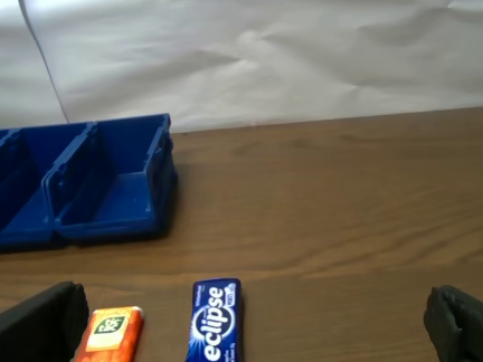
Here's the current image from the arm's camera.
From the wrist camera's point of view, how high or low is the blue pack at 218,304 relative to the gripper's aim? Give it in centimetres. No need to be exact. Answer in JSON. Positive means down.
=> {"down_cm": 14}
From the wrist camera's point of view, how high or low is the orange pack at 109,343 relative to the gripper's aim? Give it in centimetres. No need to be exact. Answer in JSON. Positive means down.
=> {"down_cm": 16}
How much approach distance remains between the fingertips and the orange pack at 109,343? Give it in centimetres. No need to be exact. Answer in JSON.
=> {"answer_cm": 10}
